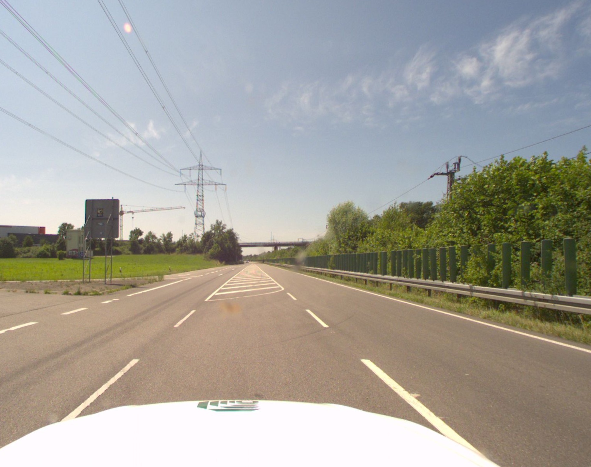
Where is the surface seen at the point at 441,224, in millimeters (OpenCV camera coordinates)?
(6716, -381, 20004)

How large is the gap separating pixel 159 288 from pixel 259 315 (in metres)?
11.7

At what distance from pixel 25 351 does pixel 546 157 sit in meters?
17.2

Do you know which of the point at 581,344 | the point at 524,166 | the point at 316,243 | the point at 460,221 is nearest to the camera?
the point at 581,344

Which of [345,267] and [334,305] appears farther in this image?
[345,267]

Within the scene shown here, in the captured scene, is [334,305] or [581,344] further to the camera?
[334,305]

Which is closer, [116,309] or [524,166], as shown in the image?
[116,309]

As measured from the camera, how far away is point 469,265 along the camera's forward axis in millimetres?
13281

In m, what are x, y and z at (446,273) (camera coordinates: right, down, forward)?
(5.14, 1.44, 14.62)

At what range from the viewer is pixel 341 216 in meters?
38.9

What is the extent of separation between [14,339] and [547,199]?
15.5 m

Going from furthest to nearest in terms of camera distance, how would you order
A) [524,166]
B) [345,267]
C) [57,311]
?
[345,267] > [524,166] > [57,311]

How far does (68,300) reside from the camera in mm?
13403

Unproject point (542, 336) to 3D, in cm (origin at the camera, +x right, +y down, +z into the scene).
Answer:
(452, 196, 807)

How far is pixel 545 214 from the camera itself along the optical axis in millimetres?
16585

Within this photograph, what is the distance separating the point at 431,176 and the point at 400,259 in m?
17.8

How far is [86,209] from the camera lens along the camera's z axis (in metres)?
22.6

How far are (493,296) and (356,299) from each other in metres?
4.66

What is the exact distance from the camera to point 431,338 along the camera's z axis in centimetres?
766

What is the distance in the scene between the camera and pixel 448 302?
12.7m

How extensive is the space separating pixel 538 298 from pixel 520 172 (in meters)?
6.56

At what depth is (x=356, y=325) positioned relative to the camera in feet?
29.6

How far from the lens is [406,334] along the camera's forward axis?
316 inches
